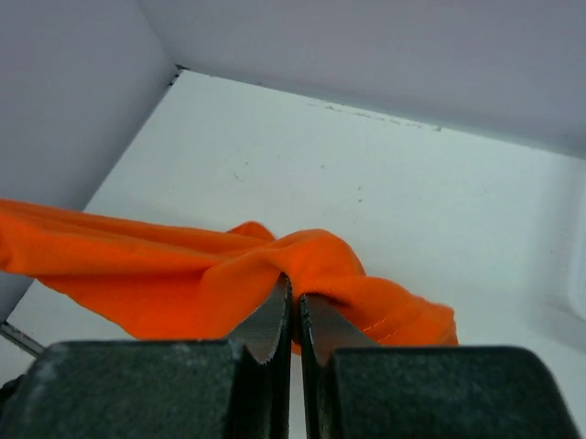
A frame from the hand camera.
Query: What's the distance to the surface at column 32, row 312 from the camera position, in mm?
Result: 716 mm
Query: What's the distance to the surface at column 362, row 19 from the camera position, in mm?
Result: 599 mm
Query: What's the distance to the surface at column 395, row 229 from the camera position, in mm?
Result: 641 mm
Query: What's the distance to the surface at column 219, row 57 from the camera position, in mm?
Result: 842 mm
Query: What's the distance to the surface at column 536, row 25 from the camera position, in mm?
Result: 494 mm
